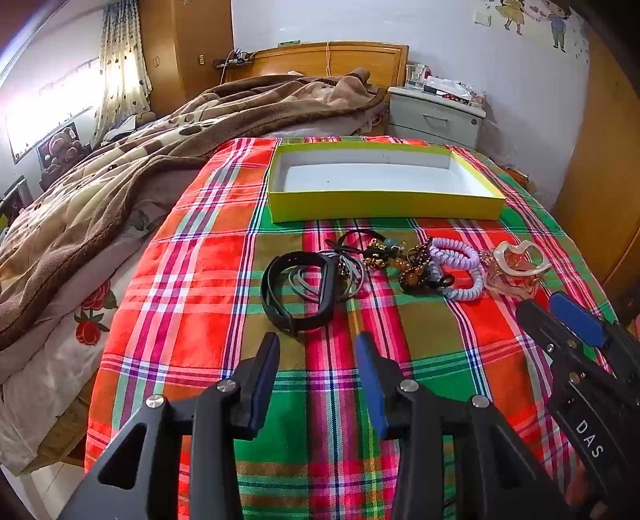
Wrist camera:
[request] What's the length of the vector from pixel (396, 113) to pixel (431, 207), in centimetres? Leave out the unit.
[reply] 85.0
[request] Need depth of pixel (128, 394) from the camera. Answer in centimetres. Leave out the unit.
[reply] 11.7
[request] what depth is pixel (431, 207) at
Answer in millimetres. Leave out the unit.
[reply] 231
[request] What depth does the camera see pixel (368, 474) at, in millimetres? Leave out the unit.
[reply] 97
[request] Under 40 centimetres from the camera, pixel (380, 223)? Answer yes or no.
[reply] Yes
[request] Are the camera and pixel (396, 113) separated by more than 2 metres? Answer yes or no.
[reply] No
